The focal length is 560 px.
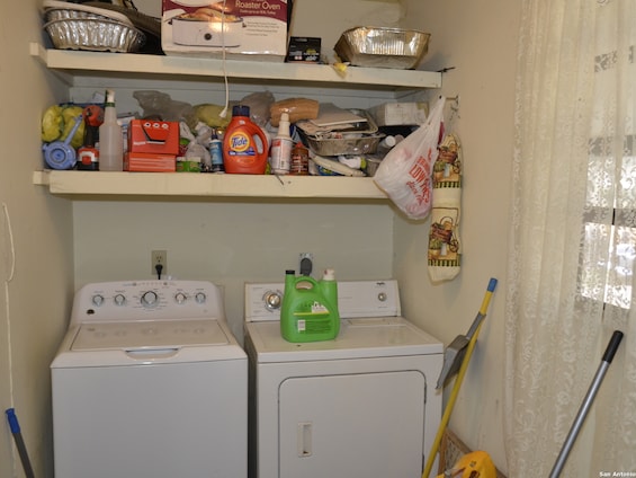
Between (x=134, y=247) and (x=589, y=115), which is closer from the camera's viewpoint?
(x=589, y=115)

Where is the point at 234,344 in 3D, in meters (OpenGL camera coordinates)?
(-0.28, -0.36, -1.90)

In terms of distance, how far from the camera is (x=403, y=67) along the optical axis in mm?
2089

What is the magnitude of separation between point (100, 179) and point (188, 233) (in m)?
0.59

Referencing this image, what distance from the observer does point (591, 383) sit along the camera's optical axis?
1.18 meters

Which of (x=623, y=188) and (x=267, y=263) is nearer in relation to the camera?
(x=623, y=188)

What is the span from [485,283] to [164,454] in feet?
3.86

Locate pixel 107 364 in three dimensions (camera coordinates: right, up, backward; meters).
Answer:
(-0.66, -0.39, -1.77)

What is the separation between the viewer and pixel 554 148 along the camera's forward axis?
4.21 ft

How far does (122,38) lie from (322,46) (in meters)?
0.95

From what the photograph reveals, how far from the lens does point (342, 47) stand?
2.10 metres

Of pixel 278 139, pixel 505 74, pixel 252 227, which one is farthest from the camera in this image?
pixel 252 227

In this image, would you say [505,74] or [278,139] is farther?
[278,139]

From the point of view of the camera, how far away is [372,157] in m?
2.17

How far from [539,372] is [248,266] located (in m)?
1.47

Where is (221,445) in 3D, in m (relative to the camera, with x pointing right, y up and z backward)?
(-0.32, -0.68, -1.85)

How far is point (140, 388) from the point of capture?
5.85ft

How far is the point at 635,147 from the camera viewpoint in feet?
3.48

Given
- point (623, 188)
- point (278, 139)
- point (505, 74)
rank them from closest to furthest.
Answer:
point (623, 188) < point (505, 74) < point (278, 139)

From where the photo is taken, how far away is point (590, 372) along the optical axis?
122 centimetres

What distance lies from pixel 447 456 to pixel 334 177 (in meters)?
1.10

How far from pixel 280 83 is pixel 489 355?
1.35 metres

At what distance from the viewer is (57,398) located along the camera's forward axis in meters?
1.74
